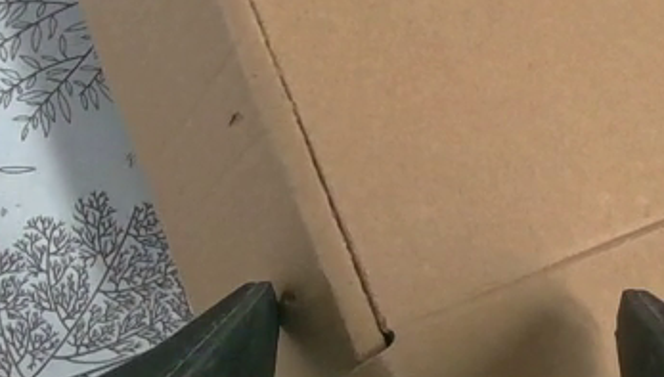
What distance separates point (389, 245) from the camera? Roughly 13.9 centimetres.
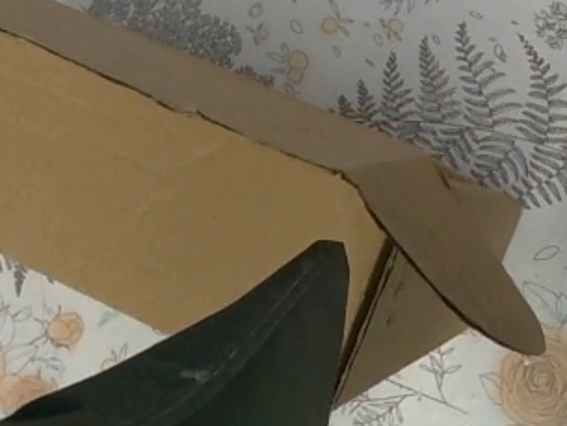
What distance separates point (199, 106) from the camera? Roughly 21.0 centimetres.
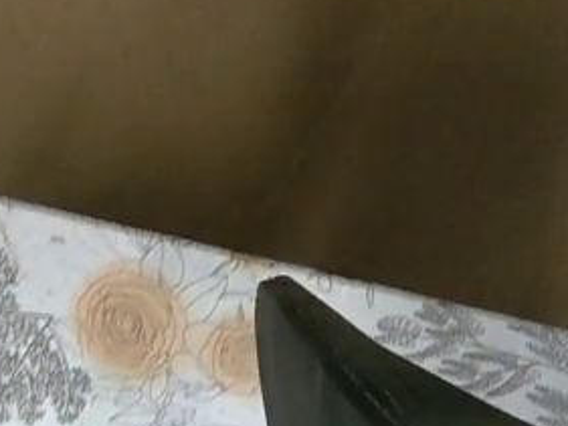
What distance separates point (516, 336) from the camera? Roughly 28.3 centimetres.
